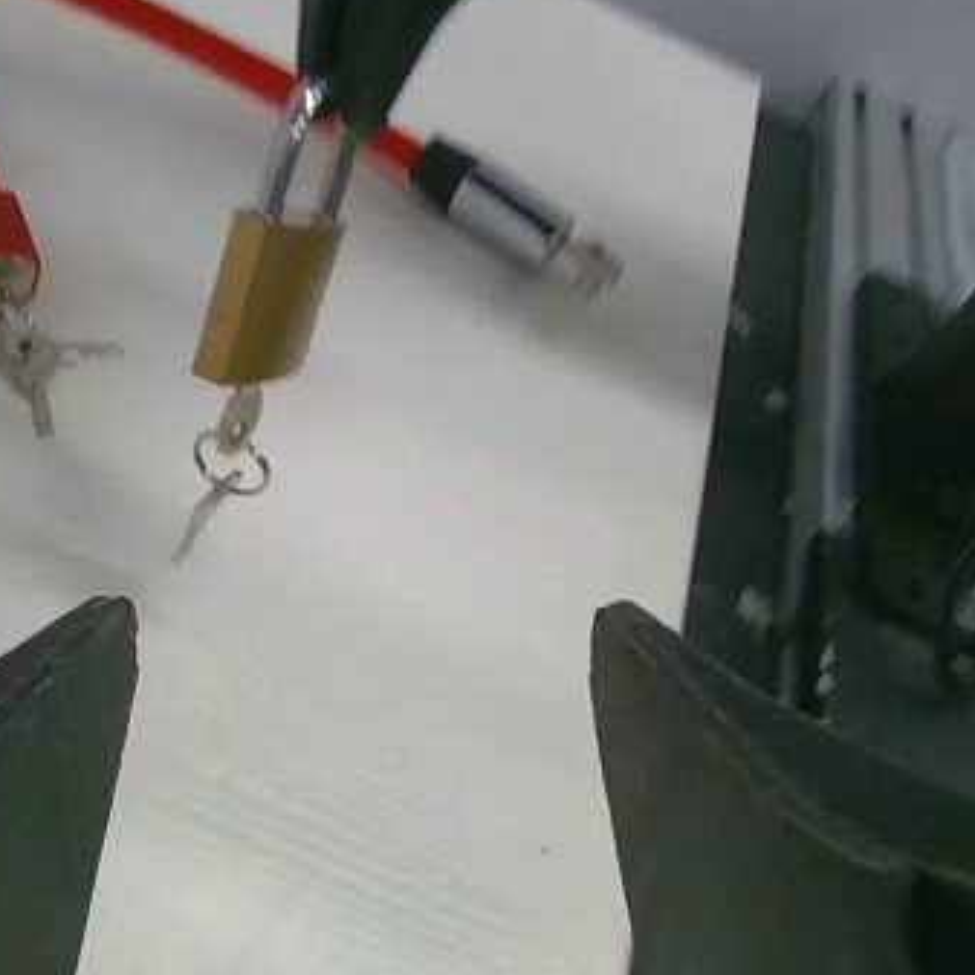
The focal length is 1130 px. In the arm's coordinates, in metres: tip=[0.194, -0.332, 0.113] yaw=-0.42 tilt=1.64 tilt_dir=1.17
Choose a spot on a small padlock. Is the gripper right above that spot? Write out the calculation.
Small padlock: pixel (273, 293)
Going straight down, the gripper lands at: (191, 932)
Offset right in the picture ≈ -0.015 m (as if seen from straight overhead; perspective puts the point's pixel right of the landing spot)
Offset up in the picture ≈ 0.075 m
Picture right, in the arm's axes = (cos(yaw), sin(yaw)) = (cos(-0.42), sin(-0.42)) = (0.913, -0.408)
Picture up, in the arm's axes = (-sin(yaw), cos(yaw)) = (0.408, 0.913)
Move = offset right · picture right + offset up · picture up = -0.015 · (0.913, -0.408) + 0.075 · (0.408, 0.913) = (0.017, 0.075) m
Goal = tip + move = (0.194, -0.332) + (0.017, 0.075) = (0.211, -0.257) m
Distance to move = √(0.017² + 0.075²) = 0.077 m
Lined up (within 0.02 m)? 0.077 ≥ 0.02, so no
